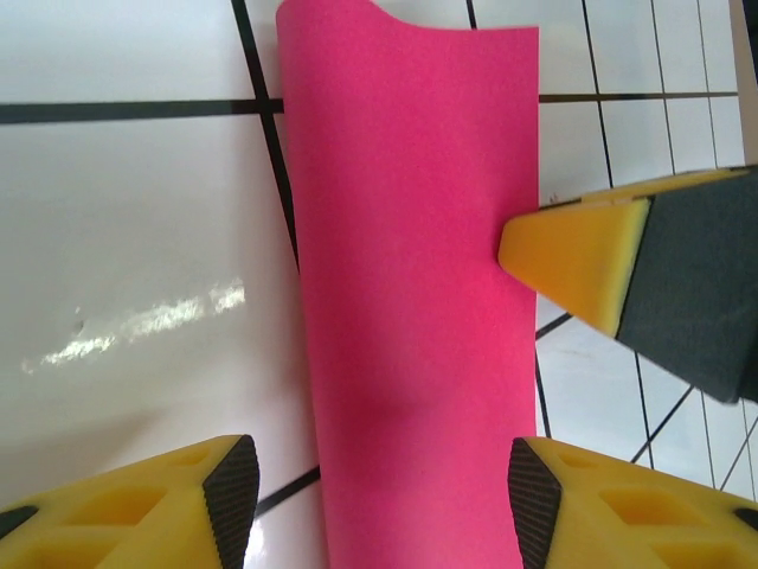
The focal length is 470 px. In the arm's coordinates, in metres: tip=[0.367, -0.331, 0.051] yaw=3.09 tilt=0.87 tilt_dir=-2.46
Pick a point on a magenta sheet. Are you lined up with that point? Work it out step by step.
Magenta sheet: at (411, 121)
Where the gripper would land if it went straight down: (282, 425)
Error right in the image ≈ 0.024 m
Error up in the image ≈ 0.080 m
Image right, in the arm's axes = (cos(yaw), sin(yaw)) = (cos(3.09), sin(3.09)) = (-0.999, 0.052)
Image up, in the arm's axes = (-sin(yaw), cos(yaw)) = (-0.052, -0.999)
Move = error right × image right + error up × image up = 0.024 × (-0.999, 0.052) + 0.080 × (-0.052, -0.999) = (-0.028, -0.079) m
New position = tip + move = (0.367, -0.331) + (-0.028, -0.079) = (0.339, -0.410) m
Length of the move = √((-0.028)² + (-0.079)²) = 0.084 m
Lined up (within 0.02 m)? 0.084 ≥ 0.02, so no
